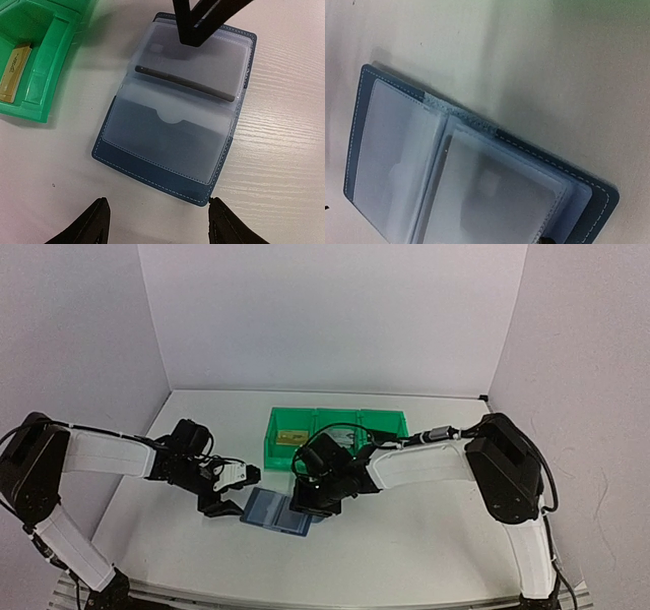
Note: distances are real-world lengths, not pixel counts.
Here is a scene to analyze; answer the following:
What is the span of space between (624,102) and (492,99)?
0.056m

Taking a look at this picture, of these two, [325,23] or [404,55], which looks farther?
[325,23]

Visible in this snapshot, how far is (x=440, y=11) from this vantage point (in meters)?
0.122

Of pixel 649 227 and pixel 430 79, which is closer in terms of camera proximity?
pixel 649 227

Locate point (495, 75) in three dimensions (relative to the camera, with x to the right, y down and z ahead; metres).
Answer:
(0.003, -0.021, 0.109)

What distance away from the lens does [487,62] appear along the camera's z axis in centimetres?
11.0

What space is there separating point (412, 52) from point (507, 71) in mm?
61

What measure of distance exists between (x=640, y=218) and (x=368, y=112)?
15.7 centimetres

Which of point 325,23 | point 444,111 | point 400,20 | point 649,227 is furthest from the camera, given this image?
point 325,23

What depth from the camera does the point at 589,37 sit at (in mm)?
88

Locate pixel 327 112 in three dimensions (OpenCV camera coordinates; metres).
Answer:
(-0.144, -0.009, 0.190)

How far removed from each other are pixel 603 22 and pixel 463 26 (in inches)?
2.56

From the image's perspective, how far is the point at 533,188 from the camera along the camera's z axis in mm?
95

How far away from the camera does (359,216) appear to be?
17.4cm

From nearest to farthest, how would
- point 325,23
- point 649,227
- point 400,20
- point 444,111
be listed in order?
point 649,227 < point 444,111 < point 400,20 < point 325,23

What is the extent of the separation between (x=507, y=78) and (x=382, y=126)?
0.080 metres

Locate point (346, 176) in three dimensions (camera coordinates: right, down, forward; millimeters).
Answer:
(-108, 41, 164)

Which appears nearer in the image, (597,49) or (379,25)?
(597,49)

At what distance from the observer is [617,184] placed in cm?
8.6

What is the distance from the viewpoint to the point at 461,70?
0.117 m

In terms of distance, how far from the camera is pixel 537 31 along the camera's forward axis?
98 mm

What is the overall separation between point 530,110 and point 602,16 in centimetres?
4.9

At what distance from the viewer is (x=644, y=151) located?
8.0 cm
